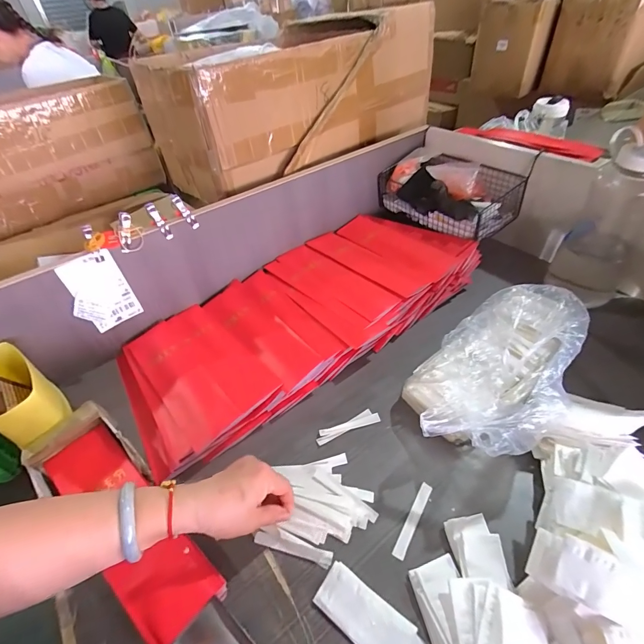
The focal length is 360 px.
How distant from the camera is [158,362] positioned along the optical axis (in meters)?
0.58

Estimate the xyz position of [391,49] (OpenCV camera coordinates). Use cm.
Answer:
(14.6, -57.2, 74.8)

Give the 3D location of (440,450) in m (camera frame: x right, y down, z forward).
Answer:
(0.161, 0.174, 0.481)

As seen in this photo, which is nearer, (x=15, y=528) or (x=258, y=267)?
(x=15, y=528)

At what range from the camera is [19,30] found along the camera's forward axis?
4.690 ft

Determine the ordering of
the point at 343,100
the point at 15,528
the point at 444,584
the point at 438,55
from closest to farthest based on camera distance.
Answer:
the point at 15,528
the point at 444,584
the point at 343,100
the point at 438,55

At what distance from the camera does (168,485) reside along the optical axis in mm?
352

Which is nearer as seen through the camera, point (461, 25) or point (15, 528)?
point (15, 528)

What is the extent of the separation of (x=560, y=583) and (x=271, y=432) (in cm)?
35.7

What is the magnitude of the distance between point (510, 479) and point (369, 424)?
0.622 feet

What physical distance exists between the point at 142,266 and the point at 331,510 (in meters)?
0.48

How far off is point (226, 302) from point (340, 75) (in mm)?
502

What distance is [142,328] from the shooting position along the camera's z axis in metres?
0.65

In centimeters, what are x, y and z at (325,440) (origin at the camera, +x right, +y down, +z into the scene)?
(0.5, 16.7, 50.2)

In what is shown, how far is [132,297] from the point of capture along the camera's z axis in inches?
24.09

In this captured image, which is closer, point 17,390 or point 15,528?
point 15,528

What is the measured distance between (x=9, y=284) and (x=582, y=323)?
0.78 meters

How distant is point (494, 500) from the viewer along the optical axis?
1.423 feet

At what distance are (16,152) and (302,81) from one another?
765 millimetres

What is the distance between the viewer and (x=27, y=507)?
0.31 metres

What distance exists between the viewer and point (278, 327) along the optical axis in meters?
0.60

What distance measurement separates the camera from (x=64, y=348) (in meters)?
0.59

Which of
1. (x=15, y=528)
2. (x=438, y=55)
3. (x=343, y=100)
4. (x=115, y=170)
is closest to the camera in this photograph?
(x=15, y=528)
